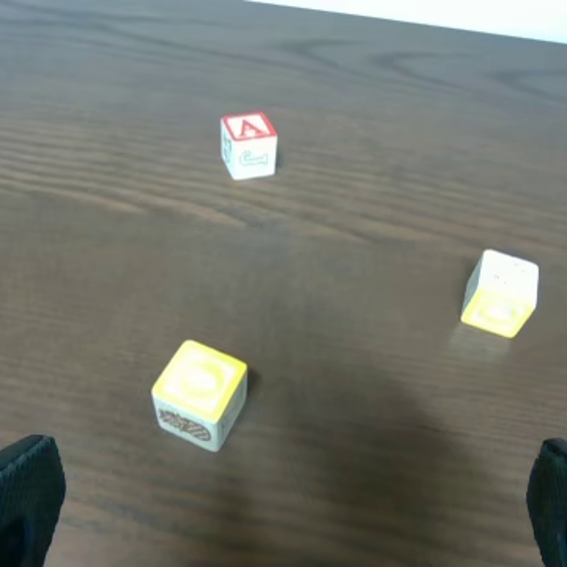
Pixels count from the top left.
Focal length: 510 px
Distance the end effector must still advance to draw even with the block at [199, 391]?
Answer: 9.4 cm
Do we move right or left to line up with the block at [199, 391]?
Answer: left
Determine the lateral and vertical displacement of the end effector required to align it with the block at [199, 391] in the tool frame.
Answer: left: 3.6 cm, then down: 5.6 cm
